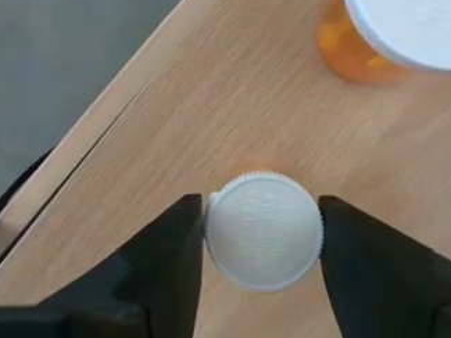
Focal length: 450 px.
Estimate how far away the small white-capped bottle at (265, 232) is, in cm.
10.1
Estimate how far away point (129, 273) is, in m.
0.067
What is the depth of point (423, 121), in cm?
15.6
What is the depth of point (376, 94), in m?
0.156
